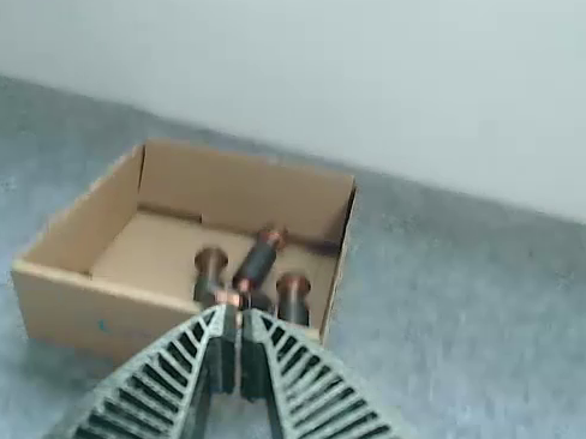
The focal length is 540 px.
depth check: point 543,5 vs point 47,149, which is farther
point 47,149
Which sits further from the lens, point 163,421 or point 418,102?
point 418,102
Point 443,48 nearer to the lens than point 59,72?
yes
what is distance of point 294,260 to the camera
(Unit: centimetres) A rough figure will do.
36 cm
